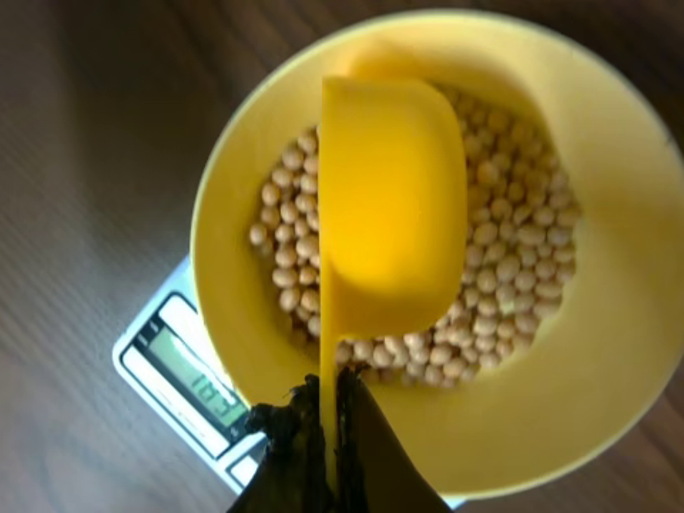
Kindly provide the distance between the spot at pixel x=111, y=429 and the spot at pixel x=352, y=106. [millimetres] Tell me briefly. Just about 227 millimetres.
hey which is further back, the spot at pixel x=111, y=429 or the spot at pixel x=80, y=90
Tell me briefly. The spot at pixel x=111, y=429, I'd say.
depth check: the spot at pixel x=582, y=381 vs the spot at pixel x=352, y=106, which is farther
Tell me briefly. My answer is the spot at pixel x=582, y=381.
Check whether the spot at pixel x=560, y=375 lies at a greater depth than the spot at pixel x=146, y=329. no
